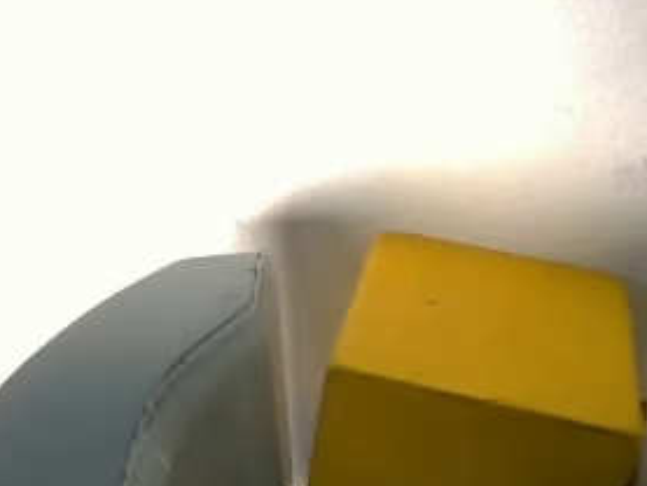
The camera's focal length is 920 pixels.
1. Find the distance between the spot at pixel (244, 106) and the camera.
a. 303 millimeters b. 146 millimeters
b.
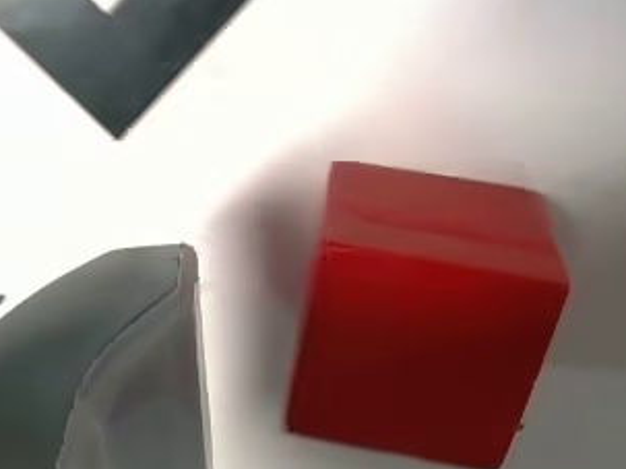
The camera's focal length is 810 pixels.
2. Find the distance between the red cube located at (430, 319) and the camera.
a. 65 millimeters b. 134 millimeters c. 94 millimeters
b.
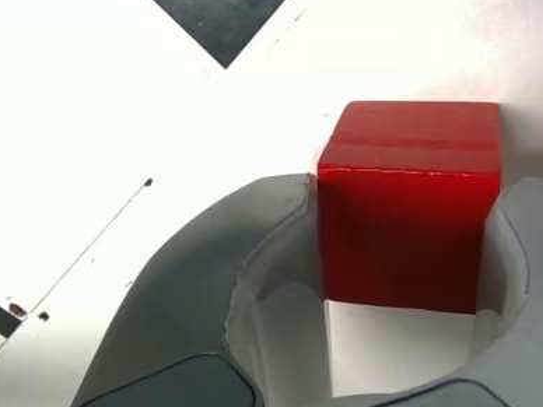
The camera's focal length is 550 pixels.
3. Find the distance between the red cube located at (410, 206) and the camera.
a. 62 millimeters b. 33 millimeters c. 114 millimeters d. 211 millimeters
c.
